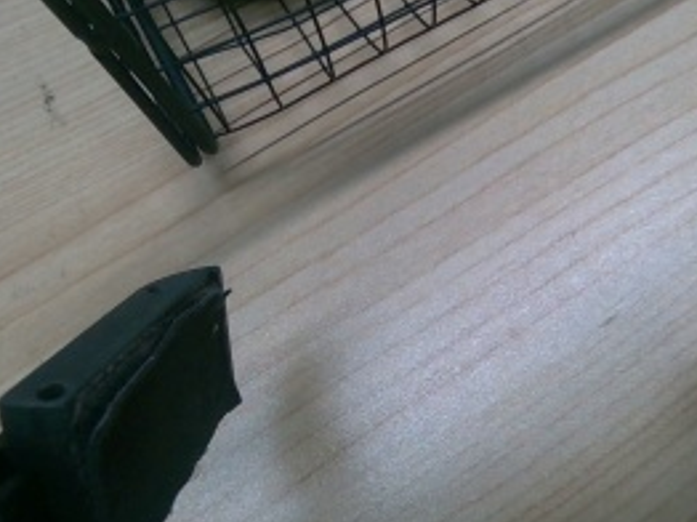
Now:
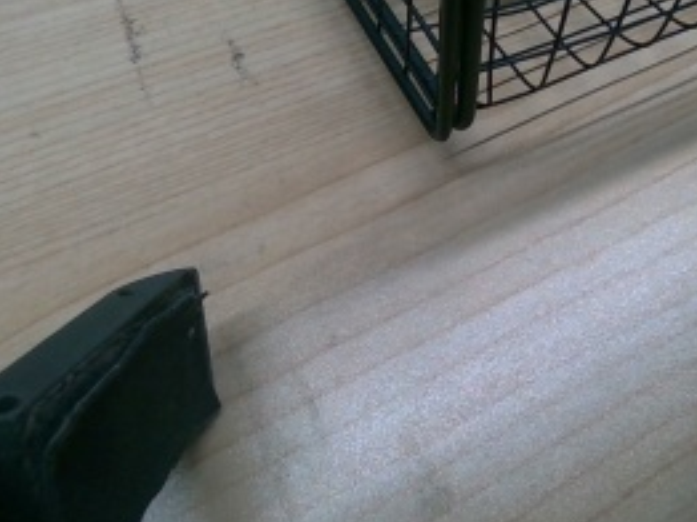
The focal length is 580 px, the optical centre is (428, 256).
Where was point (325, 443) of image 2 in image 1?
hidden
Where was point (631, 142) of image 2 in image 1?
[381, 141]
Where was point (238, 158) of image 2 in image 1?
[46, 194]
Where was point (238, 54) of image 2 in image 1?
[49, 97]
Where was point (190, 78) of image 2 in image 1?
[8, 124]
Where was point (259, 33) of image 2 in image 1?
[68, 74]
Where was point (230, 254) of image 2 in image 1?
[36, 280]
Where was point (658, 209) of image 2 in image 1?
[396, 202]
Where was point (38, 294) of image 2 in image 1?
out of view
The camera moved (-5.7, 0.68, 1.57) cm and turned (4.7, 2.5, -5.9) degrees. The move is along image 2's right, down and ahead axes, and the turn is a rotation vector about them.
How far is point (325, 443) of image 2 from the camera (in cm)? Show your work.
Same point in image 1: hidden, so can't triangulate
Depth by eye ≈ 9.4 cm
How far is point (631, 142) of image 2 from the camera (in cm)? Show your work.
Same point in image 1: (381, 141)
Lens distortion: small
Without the rotation = (381, 141) rotated by (-4.7, -2.5, 5.9) degrees = (366, 184)
Parallax in x = 366 - 631 = -265 px
Pixels from centre = 366 - 428 = -62 px
Depth = (focal length * move right - pixels from centre * move ahead) / parallax = (580 * (-5.7) - (-62) * 1.57) / (-265) = (-3306 - (-97.34)) / (-265) = -3208.66 / (-265) = 12.1 cm
